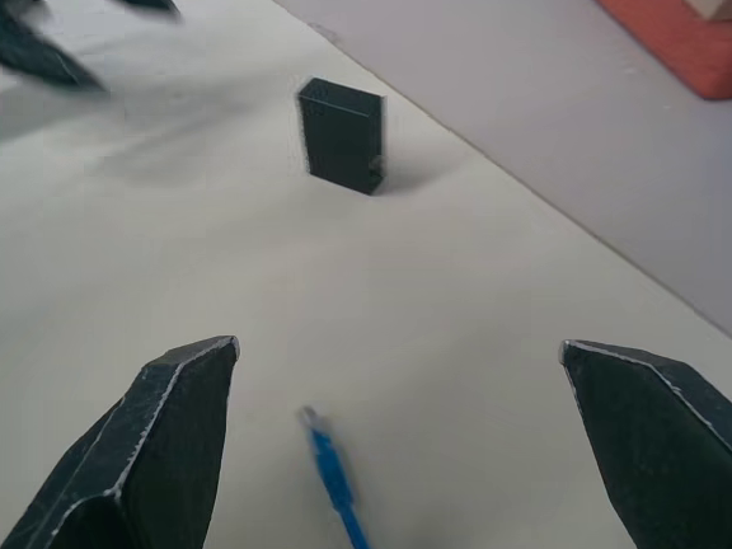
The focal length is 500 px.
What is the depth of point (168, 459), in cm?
6.7
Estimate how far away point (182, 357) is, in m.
0.083
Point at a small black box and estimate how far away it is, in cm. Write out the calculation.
Position in the image: (341, 117)
Edges: (340, 85), (342, 184)
Size in the image = sqrt((342 - 340)**2 + (184 - 85)**2) = 99 px
True size ~ 5.2 cm
Distance from the camera = focal length * true size / size in the image = 500 * 5.2 / 99 = 26.3 cm
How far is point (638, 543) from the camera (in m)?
0.078
